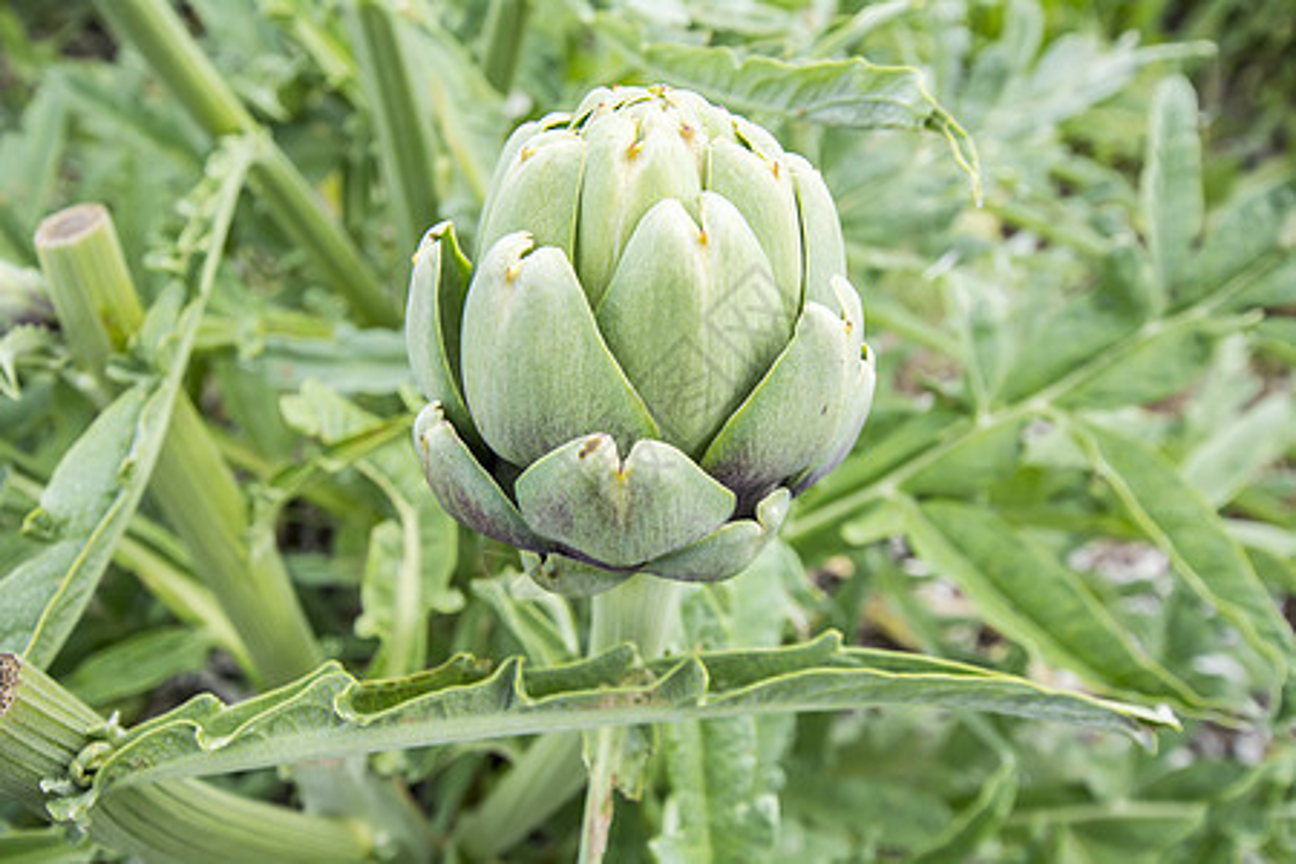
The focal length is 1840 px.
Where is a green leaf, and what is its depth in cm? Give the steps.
Pixel: (577, 704)
Endpoints: (102, 756), (1164, 712)
Size in pixels = √((1164 − 102)² + (756 − 712)²) = 1063 px
Real size ≈ 22.7 cm
Depth = focal length × real size / size in pixels = 1840 × 22.7 / 1063 = 39.3 cm
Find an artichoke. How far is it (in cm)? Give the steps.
Pixel: (637, 341)
Endpoints: (557, 588), (712, 105)
Size in pixels = √((712 − 557)² + (588 − 105)²) = 507 px
Real size ≈ 9.8 cm
Depth = focal length × real size / size in pixels = 1840 × 9.8 / 507 = 35.6 cm
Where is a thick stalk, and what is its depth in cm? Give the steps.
Pixel: (185, 447)
Endpoints: (53, 217), (295, 672)
Size in pixels = √((295 − 53)² + (672 − 217)²) = 515 px
Real size ≈ 13.4 cm
Depth = focal length × real size / size in pixels = 1840 × 13.4 / 515 = 47.9 cm
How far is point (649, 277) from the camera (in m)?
0.34
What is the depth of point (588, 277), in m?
0.35
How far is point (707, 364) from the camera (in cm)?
35.1
